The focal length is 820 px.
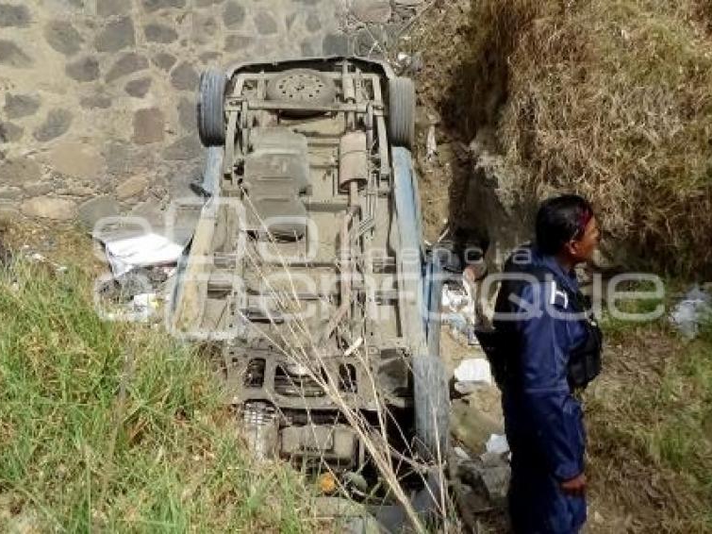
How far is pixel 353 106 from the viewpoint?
6.05m

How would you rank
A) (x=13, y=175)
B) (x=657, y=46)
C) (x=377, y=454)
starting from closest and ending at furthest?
(x=377, y=454)
(x=657, y=46)
(x=13, y=175)

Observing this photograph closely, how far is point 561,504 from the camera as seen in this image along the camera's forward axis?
2.98 metres

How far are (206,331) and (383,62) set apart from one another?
10.6ft

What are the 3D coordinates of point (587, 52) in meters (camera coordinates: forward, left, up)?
(5.49, -1.55, 1.44)

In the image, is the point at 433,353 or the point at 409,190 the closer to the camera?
the point at 433,353

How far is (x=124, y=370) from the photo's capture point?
3238 millimetres

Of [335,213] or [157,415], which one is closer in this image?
[157,415]

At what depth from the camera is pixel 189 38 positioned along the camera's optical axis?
7.01 metres

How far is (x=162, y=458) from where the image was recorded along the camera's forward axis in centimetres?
312

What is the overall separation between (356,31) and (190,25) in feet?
5.89

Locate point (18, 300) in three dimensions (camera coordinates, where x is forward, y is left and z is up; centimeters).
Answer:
(353, 145, -14)

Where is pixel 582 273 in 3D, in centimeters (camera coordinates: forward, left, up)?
(526, -145, -4)

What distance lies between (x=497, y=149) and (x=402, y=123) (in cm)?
79

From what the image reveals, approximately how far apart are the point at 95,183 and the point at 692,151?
15.5 feet

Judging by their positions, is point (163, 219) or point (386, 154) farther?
point (163, 219)

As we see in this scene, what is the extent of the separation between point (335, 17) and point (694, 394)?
16.7 feet

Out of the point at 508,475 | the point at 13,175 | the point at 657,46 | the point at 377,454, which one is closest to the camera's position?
the point at 377,454

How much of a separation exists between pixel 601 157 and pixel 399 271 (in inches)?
61.1

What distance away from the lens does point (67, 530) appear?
273 cm

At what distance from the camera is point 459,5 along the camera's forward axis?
7.75 meters

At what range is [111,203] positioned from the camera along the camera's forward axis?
7130 millimetres

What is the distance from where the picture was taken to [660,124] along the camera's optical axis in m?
5.04
